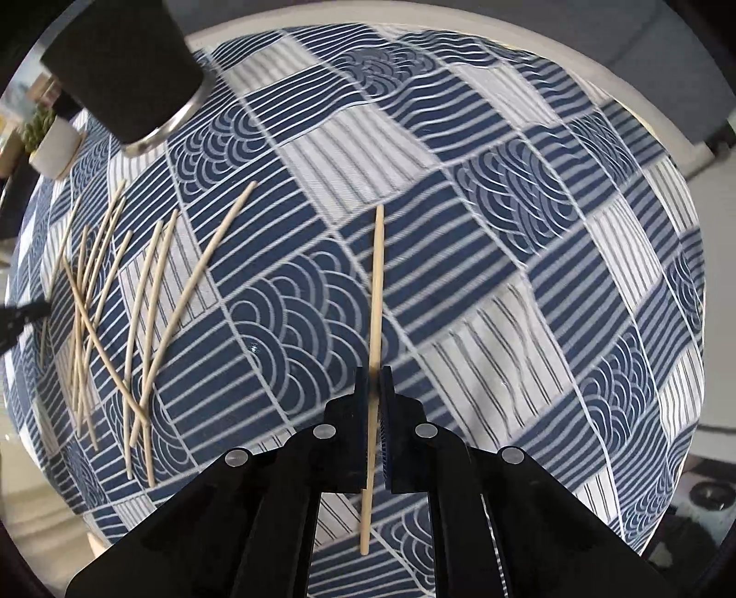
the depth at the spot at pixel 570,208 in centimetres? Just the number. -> 13.9
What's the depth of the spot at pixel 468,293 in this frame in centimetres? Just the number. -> 13.6
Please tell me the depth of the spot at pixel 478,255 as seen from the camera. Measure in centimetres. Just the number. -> 13.8
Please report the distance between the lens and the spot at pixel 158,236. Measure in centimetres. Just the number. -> 14.9
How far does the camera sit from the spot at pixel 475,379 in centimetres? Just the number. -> 13.0
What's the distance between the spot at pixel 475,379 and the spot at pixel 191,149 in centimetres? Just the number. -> 24.2
